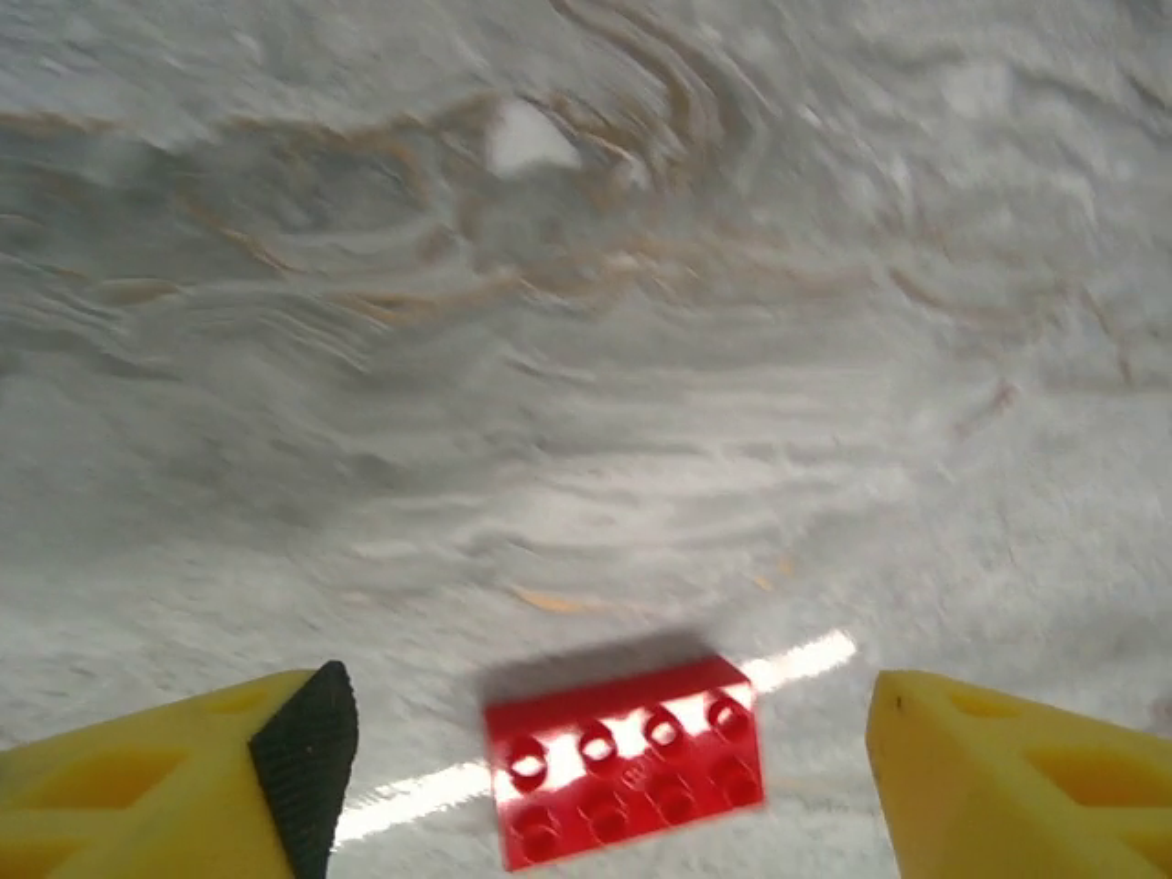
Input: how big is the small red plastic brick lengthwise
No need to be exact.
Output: 6cm
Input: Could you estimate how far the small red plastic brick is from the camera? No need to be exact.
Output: 16cm
